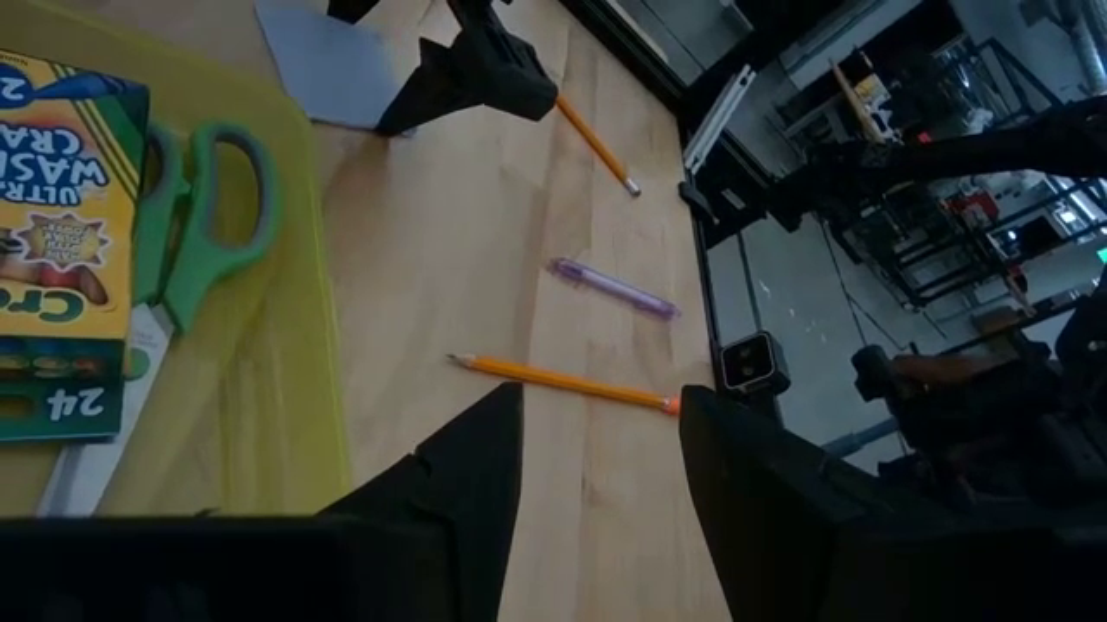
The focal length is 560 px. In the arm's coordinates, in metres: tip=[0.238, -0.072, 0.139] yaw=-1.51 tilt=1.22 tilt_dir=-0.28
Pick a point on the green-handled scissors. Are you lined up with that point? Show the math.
Green-handled scissors: at (198, 206)
Spot straight below the gripper: (283, 594)
Offset right in the picture: about -0.088 m
Offset up in the picture: about 0.125 m
Picture right, in the arm's axes = (cos(yaw), sin(yaw)) = (cos(-1.51), sin(-1.51)) = (0.061, -0.998)
Picture up, in the arm's axes = (-sin(yaw), cos(yaw)) = (0.998, 0.061)
Move = offset right * picture right + offset up * picture up = -0.088 * (0.061, -0.998) + 0.125 * (0.998, 0.061) = (0.119, 0.095) m
Goal = tip + move = (0.238, -0.072) + (0.119, 0.095) = (0.357, 0.023) m
Distance to move = sqrt(0.119^2 + 0.095^2) = 0.152 m
Lined up (within 0.02 m)? 0.152 >= 0.02, so no
